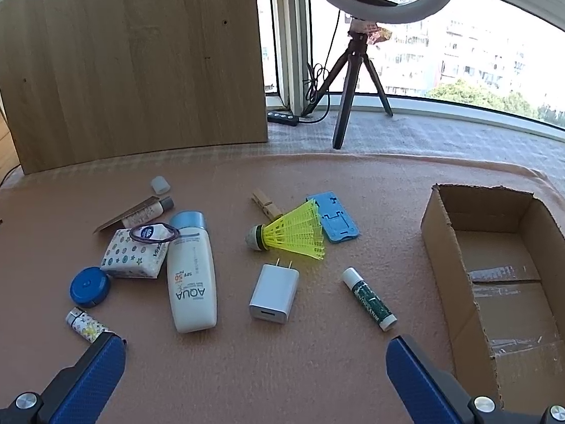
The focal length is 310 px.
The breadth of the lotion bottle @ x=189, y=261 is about 5cm.
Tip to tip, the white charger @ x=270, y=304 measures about 5cm.
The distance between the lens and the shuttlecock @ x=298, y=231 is 29cm.
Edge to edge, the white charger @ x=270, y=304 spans 3cm.
